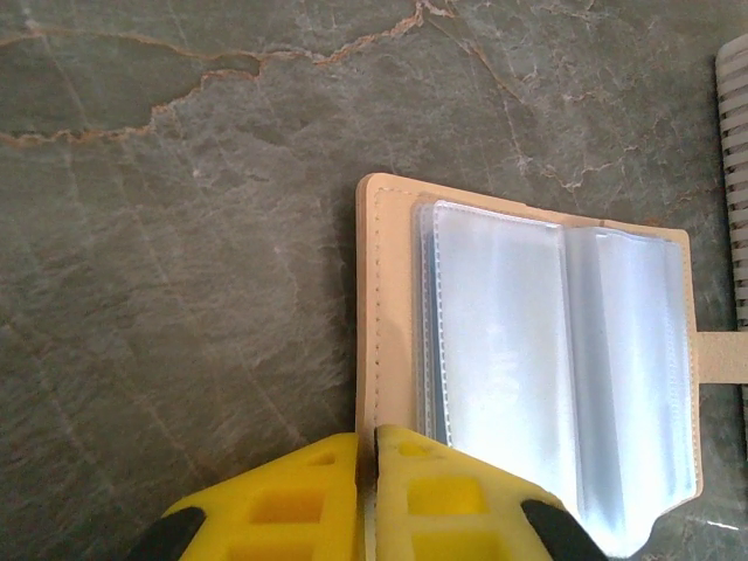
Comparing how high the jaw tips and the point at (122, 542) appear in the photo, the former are higher.
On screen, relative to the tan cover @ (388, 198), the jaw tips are lower.
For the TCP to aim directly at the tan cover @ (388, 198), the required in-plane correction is 3 mm to the right and 44 mm up.
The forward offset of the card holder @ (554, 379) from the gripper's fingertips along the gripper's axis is 31 mm.
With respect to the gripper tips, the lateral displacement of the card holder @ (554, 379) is 48 mm to the right.
